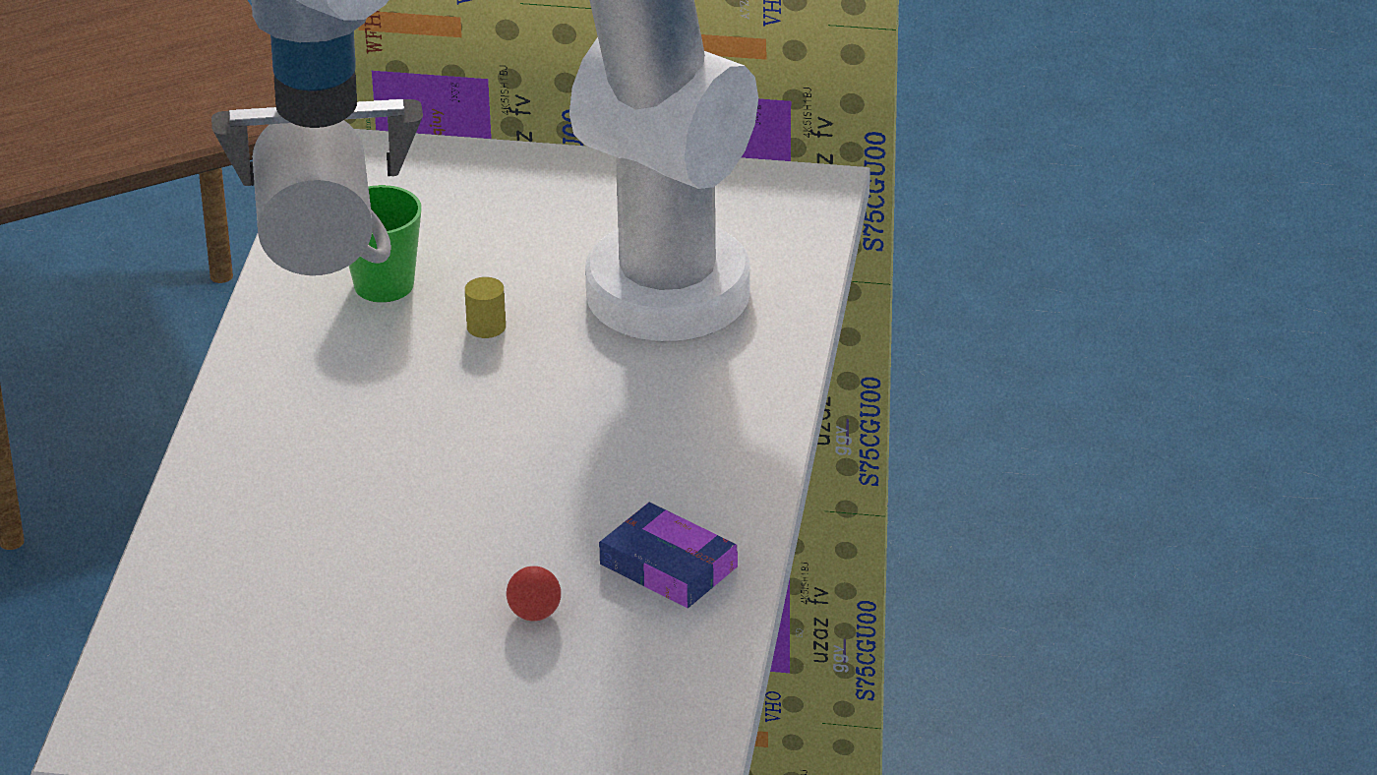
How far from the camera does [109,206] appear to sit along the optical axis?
4.895 metres

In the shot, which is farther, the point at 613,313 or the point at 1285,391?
the point at 1285,391

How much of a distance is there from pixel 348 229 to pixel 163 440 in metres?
1.814

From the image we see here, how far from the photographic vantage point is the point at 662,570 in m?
2.942

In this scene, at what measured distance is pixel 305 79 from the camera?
8.837ft

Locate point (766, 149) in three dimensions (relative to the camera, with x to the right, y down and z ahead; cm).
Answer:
(7.1, -21.6, 353.7)

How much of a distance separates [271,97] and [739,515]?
1.375 meters

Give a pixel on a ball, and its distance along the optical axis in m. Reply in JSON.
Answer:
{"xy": [533, 593], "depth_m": 2.907}

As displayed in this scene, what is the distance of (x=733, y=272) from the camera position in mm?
3226

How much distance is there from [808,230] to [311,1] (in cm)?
80.4

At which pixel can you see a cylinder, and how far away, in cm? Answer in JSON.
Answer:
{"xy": [485, 307], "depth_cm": 319.8}

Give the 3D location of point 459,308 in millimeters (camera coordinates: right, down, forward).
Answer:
(-190, -66, 3251)

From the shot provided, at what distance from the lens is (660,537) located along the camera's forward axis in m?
2.973

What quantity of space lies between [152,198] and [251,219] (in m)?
0.137

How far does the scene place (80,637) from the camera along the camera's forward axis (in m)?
4.242

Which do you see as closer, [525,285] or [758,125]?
[525,285]

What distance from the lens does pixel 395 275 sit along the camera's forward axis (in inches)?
127.63

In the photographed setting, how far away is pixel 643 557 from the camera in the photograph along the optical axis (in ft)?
9.695

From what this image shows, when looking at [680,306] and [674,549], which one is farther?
[680,306]
